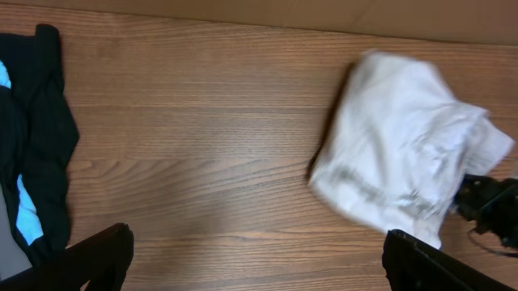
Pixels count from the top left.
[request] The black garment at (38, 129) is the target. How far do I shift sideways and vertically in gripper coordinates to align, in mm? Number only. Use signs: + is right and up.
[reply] (-319, -71)
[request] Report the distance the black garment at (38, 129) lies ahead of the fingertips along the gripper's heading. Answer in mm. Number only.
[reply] 275
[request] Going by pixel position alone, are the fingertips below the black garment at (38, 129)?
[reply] yes
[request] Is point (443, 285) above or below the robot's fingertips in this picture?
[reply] below
